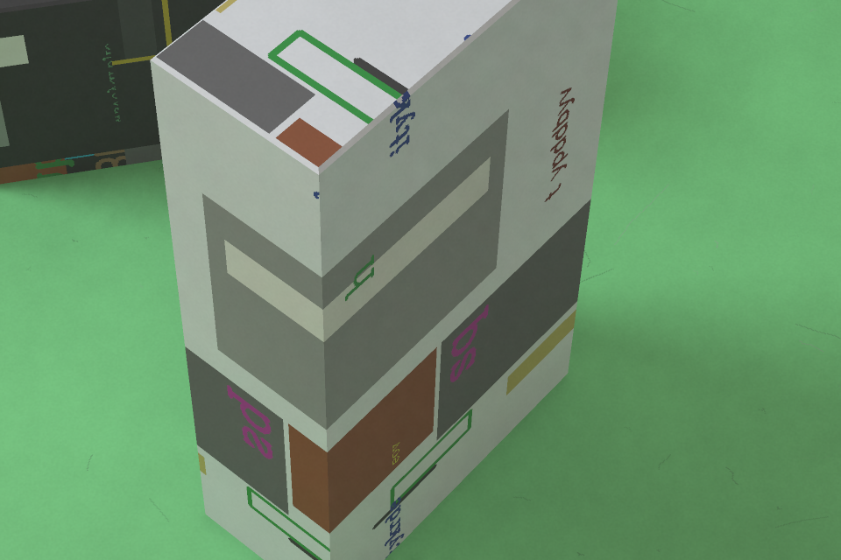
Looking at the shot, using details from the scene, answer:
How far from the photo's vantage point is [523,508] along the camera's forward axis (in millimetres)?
528

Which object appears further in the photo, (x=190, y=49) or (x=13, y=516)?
(x=13, y=516)

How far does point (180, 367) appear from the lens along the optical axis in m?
0.551

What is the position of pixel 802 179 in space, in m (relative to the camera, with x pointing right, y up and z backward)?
(0.107, 0.028, -0.593)

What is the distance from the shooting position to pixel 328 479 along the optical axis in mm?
460

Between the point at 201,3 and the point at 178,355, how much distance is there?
0.301 ft

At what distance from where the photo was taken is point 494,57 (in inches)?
16.05

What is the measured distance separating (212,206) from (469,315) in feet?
0.268

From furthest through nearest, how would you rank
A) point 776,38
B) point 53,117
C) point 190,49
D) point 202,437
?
point 776,38 > point 53,117 > point 202,437 > point 190,49

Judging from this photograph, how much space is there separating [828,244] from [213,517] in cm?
18.6

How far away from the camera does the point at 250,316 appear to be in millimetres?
433

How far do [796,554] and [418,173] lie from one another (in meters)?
0.170

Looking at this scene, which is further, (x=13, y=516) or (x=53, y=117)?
(x=53, y=117)

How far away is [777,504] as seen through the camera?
530 mm

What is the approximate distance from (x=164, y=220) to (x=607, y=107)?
131mm

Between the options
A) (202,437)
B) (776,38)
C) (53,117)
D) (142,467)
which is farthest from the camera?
(776,38)

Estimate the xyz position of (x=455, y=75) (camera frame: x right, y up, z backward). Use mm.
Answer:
(7, 38, -398)

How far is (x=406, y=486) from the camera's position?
0.501 metres

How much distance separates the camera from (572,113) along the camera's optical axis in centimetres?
45.5

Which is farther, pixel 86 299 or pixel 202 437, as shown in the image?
pixel 86 299

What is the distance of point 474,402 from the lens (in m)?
0.506

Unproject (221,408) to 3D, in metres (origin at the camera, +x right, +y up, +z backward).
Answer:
(-0.045, -0.029, -0.474)
